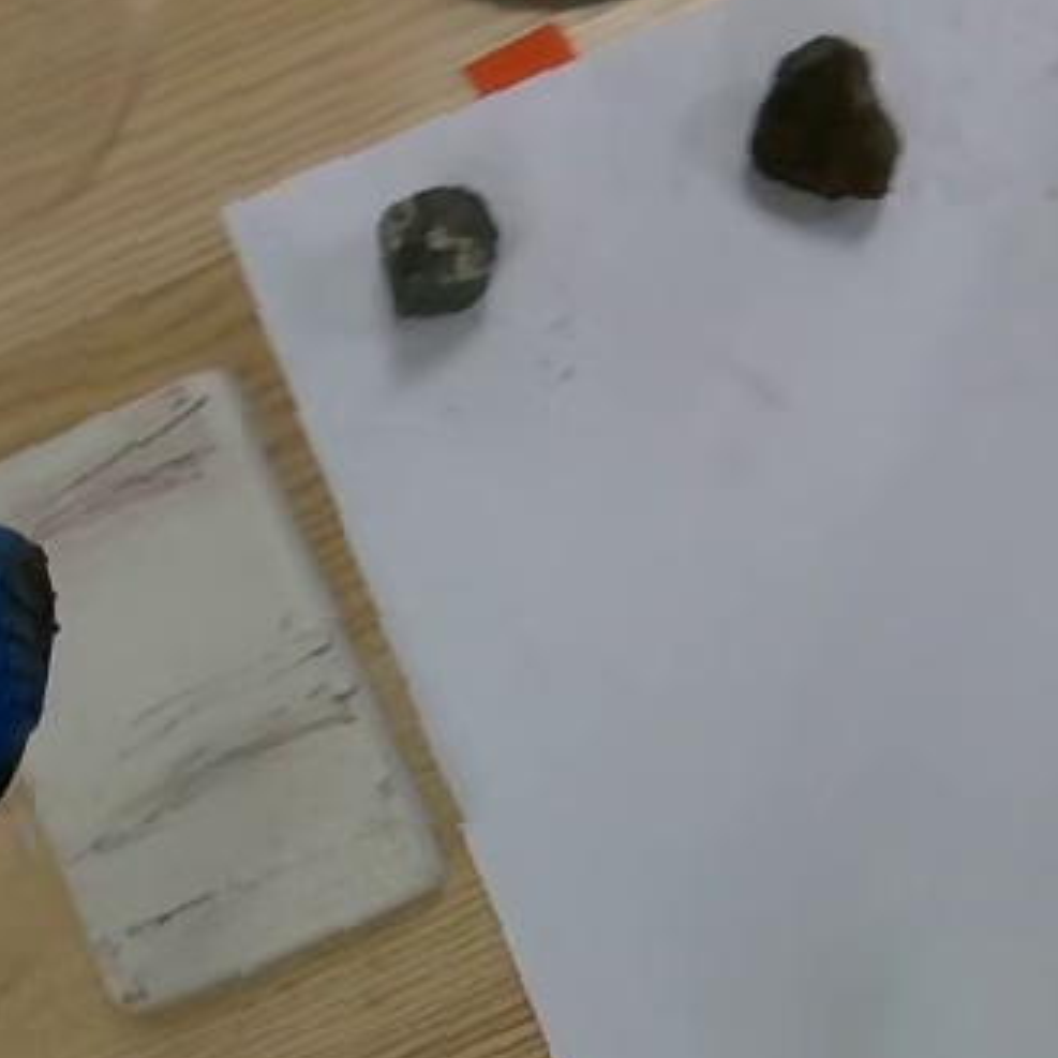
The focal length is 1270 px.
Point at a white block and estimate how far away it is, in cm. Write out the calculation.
Position in the image: (226, 696)
Edges: (64, 432), (289, 952)
Span in the image = sqrt((289 - 64)^2 + (952 - 432)^2) = 567 px
Actual span: about 10.0 cm
Distance from the camera = focal length * actual span / span in the image = 1270 * 10.0 / 567 = 22.4 cm
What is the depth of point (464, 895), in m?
0.228
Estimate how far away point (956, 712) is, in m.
0.223
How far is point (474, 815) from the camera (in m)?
0.229
